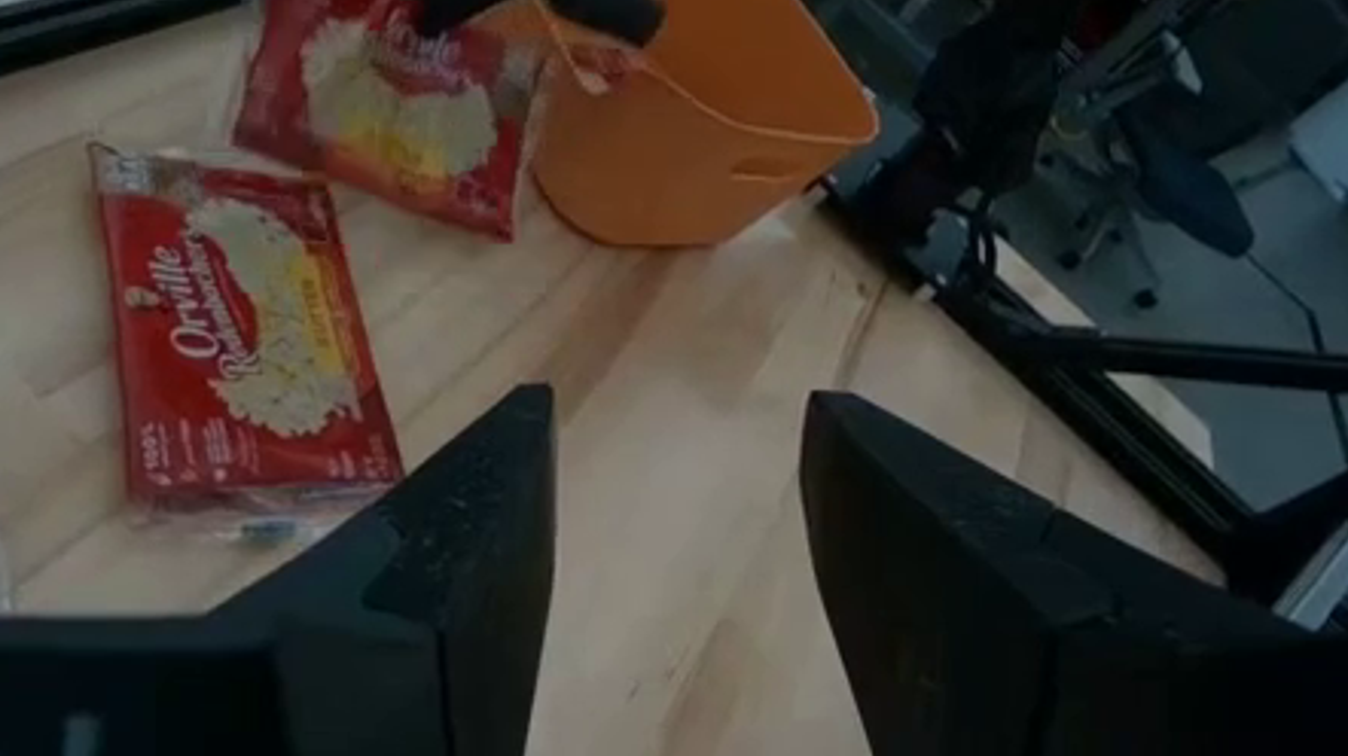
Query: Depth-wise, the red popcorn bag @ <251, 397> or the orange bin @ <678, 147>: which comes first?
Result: The red popcorn bag
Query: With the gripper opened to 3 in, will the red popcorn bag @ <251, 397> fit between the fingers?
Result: No
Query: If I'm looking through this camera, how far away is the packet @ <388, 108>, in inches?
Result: 17 in
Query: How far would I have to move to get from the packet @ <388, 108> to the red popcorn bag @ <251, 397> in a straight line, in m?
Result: 0.15 m
